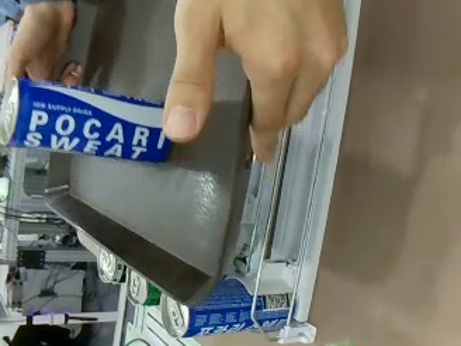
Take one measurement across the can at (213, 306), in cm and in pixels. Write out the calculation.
True size ≈ 12.9 cm
Opposite edges: (162, 311), (289, 301)
Size in pixels = sqrt((289 - 162)^2 + (311 - 301)^2) = 127 px
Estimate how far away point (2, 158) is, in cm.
256.4
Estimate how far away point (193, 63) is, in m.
0.272
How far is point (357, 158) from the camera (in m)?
0.472
